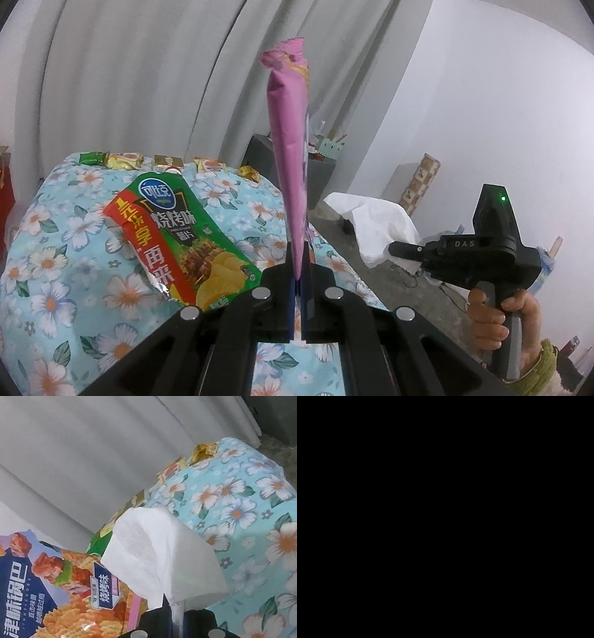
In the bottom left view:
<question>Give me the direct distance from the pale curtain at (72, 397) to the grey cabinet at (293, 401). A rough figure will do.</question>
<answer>110 centimetres.</answer>
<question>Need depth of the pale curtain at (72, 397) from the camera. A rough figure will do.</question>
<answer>94 centimetres.</answer>
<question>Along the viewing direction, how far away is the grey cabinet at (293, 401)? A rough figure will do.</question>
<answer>77 centimetres.</answer>
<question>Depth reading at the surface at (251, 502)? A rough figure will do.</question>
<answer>29 centimetres.</answer>
